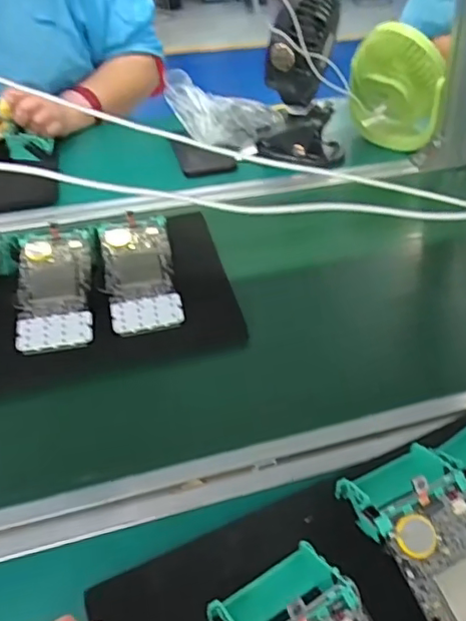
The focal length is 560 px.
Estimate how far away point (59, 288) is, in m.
0.559
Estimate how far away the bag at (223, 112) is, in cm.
86.0
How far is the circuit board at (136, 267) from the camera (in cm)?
58.1
